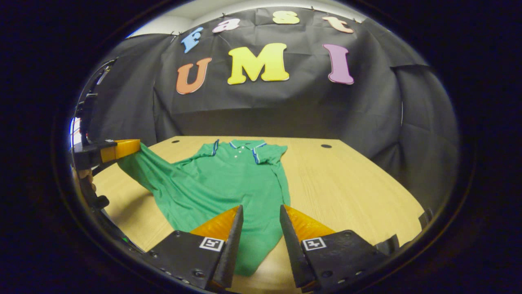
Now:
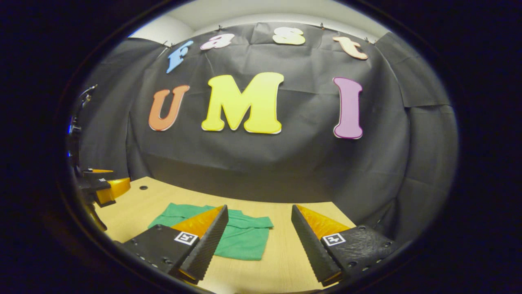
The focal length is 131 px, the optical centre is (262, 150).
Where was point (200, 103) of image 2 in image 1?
[224, 67]
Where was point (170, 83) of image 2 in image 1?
[191, 59]
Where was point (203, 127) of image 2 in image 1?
[229, 82]
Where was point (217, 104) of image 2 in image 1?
[238, 65]
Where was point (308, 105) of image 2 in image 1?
[306, 61]
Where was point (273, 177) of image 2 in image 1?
[287, 113]
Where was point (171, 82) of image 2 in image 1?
[192, 58]
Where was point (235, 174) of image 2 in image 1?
[257, 113]
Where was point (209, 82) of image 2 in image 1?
[229, 53]
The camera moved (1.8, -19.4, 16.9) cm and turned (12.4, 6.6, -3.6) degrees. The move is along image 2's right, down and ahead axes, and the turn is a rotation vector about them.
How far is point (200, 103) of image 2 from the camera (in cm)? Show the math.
In image 1: (224, 67)
Lens distortion: too large to triangulate
Estimated depth ~ 55.1 cm
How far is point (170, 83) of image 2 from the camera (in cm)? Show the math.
In image 1: (191, 59)
Lens distortion: too large to triangulate
Estimated depth ~ 56.9 cm
